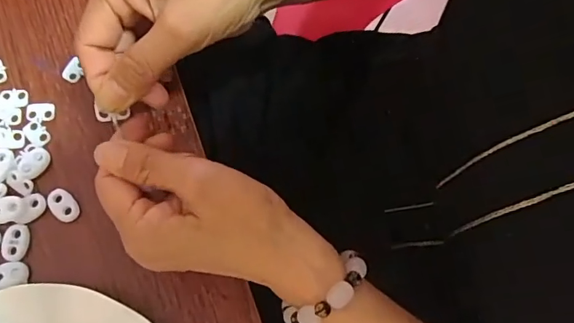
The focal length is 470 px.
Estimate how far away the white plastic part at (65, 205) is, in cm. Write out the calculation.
Edges: (52, 191), (74, 221)
True size ≈ 2.4 cm
Size in the image = √((74 - 52)² + (221 - 191)²) = 37 px
Distance from the camera = focal length × true size / size in the image = 470 × 2.4 / 37 = 30.5 cm
